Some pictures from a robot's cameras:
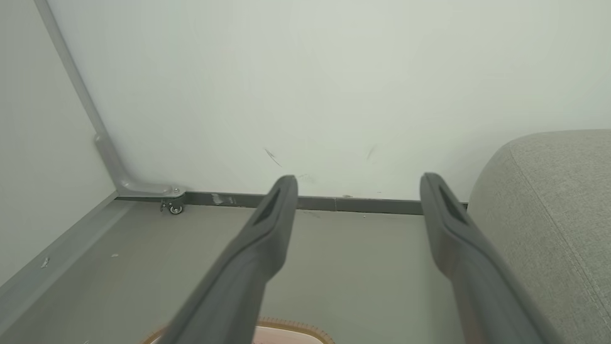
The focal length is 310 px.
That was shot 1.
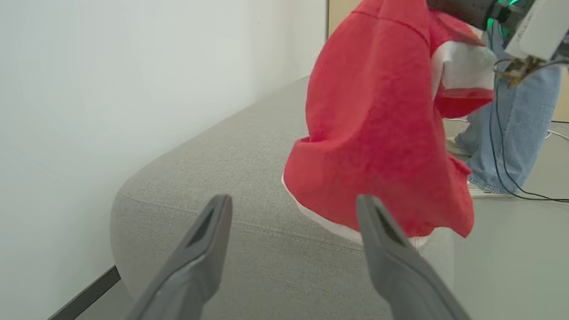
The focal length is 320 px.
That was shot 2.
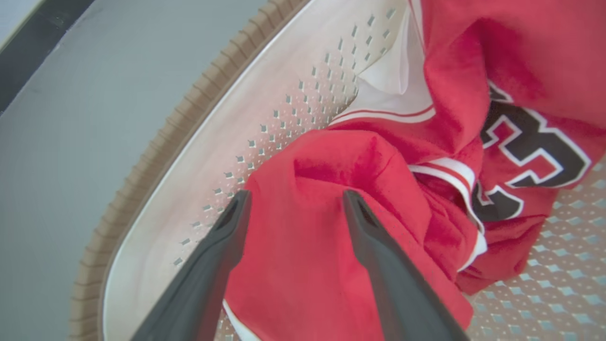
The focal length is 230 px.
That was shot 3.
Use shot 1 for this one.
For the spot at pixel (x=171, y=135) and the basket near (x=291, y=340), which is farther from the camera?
spot at pixel (x=171, y=135)
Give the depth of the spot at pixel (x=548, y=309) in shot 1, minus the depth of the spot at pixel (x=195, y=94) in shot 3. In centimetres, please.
15.8
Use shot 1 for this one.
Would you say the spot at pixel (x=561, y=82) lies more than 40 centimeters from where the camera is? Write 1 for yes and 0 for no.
1
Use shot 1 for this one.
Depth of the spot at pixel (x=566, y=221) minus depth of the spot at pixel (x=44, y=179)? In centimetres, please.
-51.4
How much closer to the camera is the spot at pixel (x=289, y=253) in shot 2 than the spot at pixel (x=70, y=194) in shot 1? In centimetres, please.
44.8
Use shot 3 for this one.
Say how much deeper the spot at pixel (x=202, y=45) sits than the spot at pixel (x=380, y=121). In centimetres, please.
13.4
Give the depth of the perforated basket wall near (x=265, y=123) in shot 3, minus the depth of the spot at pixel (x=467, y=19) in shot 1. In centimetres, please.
-41.5
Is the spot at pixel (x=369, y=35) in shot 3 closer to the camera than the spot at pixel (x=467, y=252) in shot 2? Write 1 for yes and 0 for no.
1
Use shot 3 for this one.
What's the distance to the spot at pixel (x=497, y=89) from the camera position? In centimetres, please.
12.5
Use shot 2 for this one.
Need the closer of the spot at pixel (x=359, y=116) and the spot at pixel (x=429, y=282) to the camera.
spot at pixel (x=429, y=282)
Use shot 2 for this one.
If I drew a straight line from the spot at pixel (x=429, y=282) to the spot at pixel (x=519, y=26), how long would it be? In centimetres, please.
20.2
